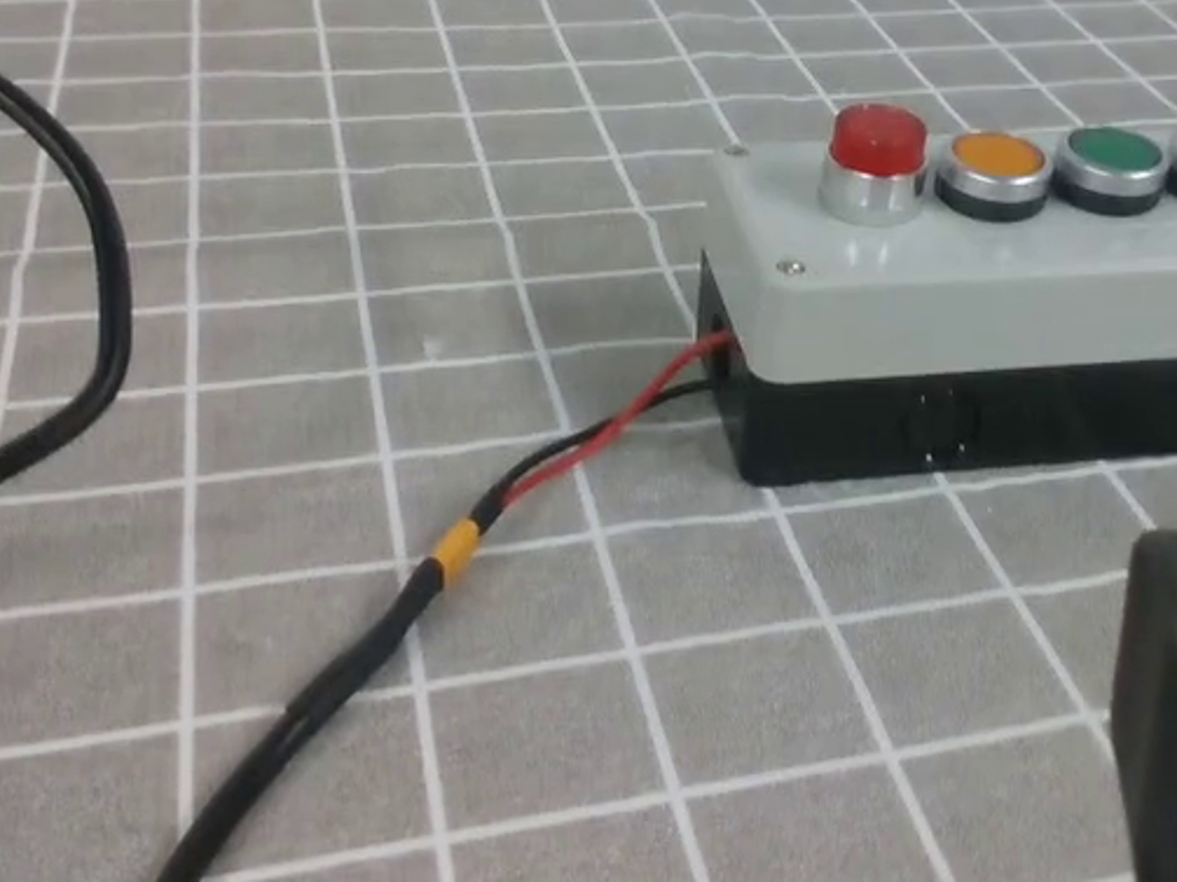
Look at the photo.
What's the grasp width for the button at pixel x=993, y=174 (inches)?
Around 1.1 inches
